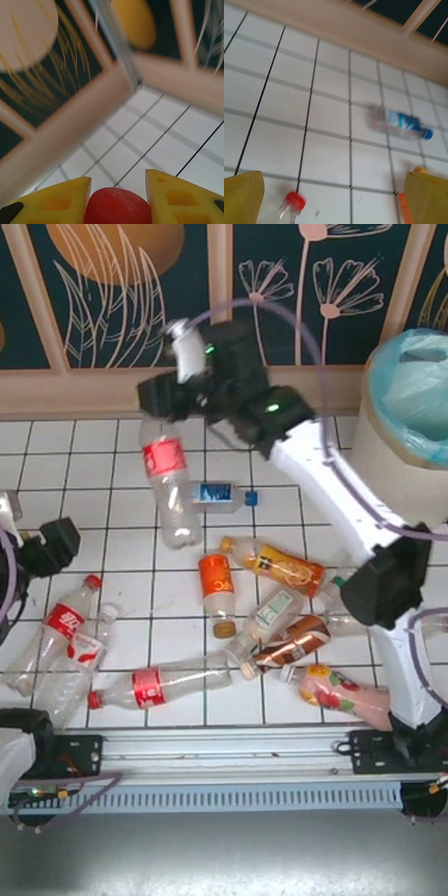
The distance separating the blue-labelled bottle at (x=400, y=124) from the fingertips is 346 mm.
